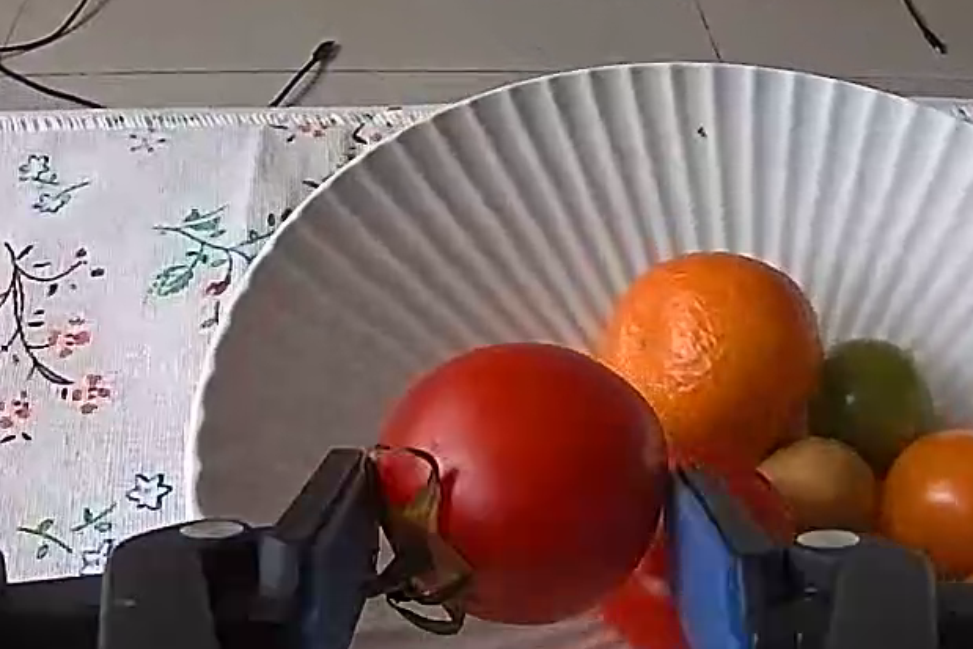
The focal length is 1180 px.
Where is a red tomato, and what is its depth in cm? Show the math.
Position in the image: (549, 453)
Edge pixels: (448, 363), (616, 585)
Apparent size = √((616 - 448)² + (585 - 363)²) = 278 px
Actual size ≈ 3.6 cm
Depth = focal length × actual size / apparent size = 1180 × 3.6 / 278 = 15.3 cm
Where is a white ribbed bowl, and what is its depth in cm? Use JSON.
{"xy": [522, 205], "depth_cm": 24.0}
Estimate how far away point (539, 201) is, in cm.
24.2
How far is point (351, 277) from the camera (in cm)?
21.5
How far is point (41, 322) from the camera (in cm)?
24.6
